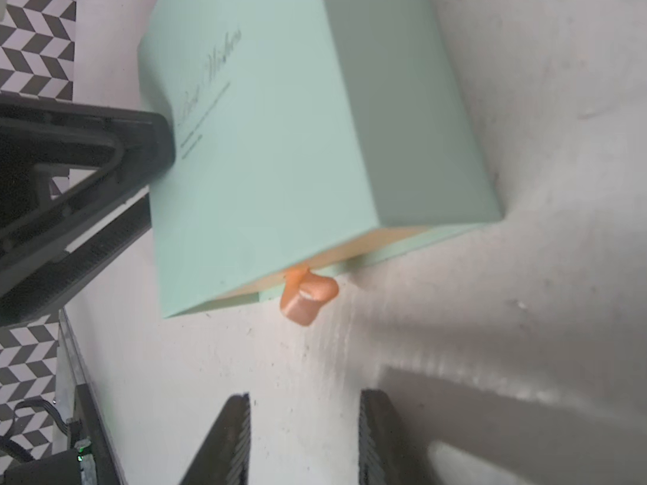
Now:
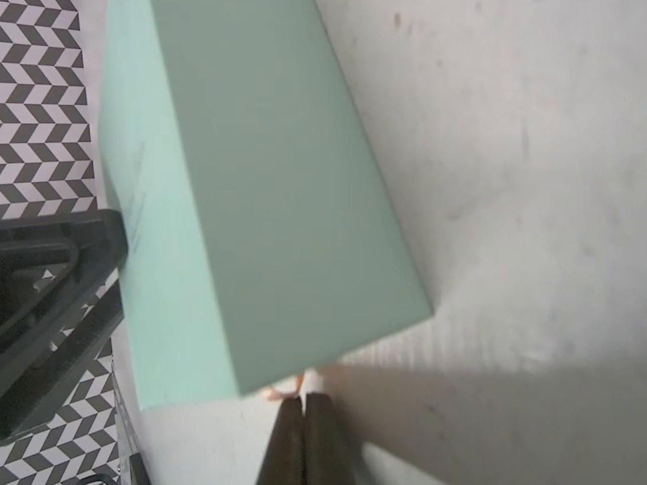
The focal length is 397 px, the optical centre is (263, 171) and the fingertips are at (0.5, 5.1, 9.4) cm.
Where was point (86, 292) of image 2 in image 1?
[124, 195]
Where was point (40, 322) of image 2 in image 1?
[75, 215]
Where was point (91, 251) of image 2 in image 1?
[137, 152]
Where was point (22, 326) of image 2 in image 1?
[55, 215]
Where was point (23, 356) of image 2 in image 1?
[49, 247]
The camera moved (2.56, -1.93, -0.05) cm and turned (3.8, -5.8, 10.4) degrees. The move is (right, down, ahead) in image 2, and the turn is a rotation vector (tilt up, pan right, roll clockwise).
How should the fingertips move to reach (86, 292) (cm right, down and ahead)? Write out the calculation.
Same point in image 1: (124, 195)
Lens distortion: small
Corrected for the turn = (124, 195) rotated by (-3.8, 5.8, -10.4) degrees = (175, 241)
Parallax in x = 175 - 86 = 89 px
Pixels from centre = 175 - 263 = -88 px
Depth = (focal length * move right - pixels from centre * move ahead) / parallax = (397 * 2.56 - (-88) * (-0.05)) / 89 = (1016.32 - 4.4) / 89 = 1011.92 / 89 = 11.4 cm
Right of the camera: about -5.1 cm
Down from the camera: about 3.3 cm
From the fingertips = (right, down, depth) - fingertips = (-5.1, 3.3, 11.4) - (0.5, 5.1, 9.4) = (-5.6, -1.8, 2.0) cm
Between the fingers? no
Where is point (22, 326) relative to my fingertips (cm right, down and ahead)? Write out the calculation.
Same point in image 1: (55, 215)
Lens distortion: small
Corrected for the turn = (55, 215) rotated by (-3.8, 5.8, -10.4) degrees = (115, 271)
Parallax in x = 115 - 22 = 93 px
Pixels from centre = 115 - 263 = -148 px
Depth = (focal length * move right - pixels from centre * move ahead) / parallax = (397 * 2.56 - (-148) * (-0.05)) / 93 = (1016.32 - 7.4) / 93 = 1008.92 / 93 = 10.8 cm
Right of the camera: about -6.6 cm
Down from the camera: about 4.0 cm
From the fingertips = (right, down, depth) - fingertips = (-6.6, 4.0, 10.8) - (0.5, 5.1, 9.4) = (-7.1, -1.1, 1.4) cm
Between the fingers? no
